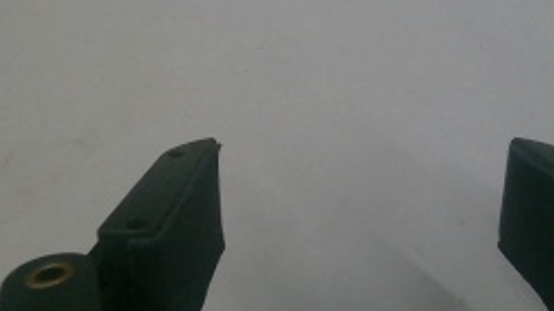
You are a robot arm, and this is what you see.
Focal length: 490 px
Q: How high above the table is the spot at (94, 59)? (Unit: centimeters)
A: 0.0 cm
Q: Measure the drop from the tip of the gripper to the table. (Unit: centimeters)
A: 2.5 cm
